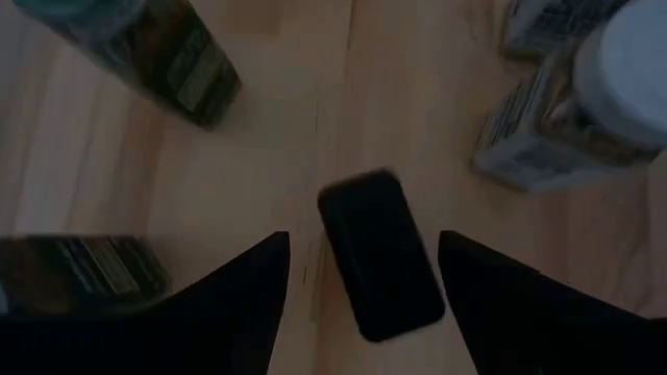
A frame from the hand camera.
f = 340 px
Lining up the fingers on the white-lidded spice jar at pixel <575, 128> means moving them 7 cm right and 4 cm up.
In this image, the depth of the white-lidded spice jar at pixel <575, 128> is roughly 12 cm.
